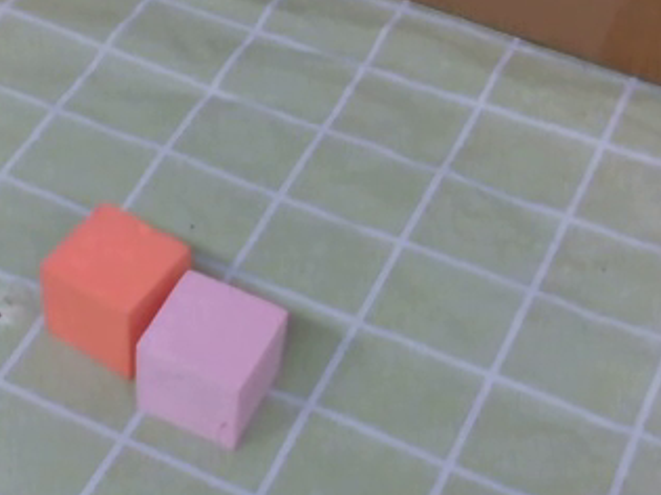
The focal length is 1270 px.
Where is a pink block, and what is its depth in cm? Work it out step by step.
Location: (210, 349)
Opposite edges: (178, 427), (237, 290)
Span in pixels = sqrt((237 - 178)**2 + (427 - 290)**2) = 149 px
Real span ~ 4.8 cm
Depth = focal length * real span / span in pixels = 1270 * 4.8 / 149 = 40.9 cm
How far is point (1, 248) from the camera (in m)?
0.46
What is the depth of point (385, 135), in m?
0.49
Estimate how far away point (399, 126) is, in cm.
49.1
